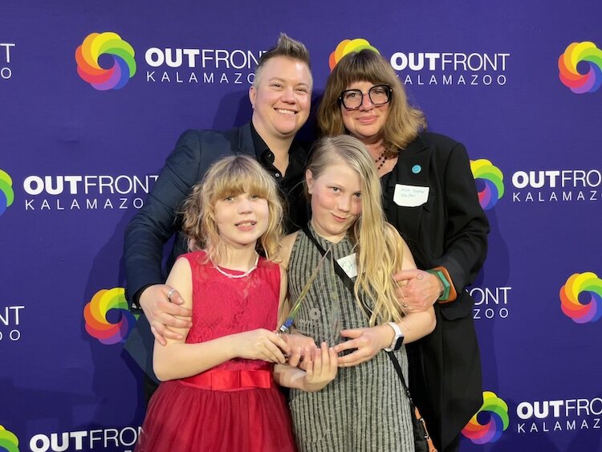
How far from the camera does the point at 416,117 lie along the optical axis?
2590 mm

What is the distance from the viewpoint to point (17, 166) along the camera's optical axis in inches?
111

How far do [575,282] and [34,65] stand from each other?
2748 mm

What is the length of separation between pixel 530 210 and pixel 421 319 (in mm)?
1284

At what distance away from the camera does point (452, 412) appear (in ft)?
8.23

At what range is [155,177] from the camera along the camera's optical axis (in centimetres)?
298

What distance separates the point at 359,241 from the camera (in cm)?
225

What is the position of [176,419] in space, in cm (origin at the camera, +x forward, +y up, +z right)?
(208, -62, -40)

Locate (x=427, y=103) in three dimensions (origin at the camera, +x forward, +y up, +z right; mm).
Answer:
(3139, 593, 610)

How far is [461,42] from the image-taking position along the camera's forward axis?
3.13m

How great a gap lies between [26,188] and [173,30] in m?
0.95

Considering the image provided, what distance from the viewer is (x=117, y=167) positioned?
9.58 feet

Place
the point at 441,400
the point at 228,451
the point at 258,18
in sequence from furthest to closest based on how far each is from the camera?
the point at 258,18 → the point at 441,400 → the point at 228,451

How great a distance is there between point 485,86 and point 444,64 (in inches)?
9.1

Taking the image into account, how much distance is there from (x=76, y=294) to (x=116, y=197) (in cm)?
47

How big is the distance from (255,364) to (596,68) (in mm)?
2316

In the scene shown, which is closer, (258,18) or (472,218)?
(472,218)

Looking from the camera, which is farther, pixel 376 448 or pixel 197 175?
pixel 197 175

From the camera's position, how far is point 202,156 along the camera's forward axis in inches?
99.8

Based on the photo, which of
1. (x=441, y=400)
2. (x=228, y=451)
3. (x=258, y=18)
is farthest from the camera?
(x=258, y=18)

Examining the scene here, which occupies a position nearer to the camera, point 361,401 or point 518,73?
point 361,401

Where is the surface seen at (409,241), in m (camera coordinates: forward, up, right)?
(2.50, -0.06, 0.42)

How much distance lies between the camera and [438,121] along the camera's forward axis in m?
3.16
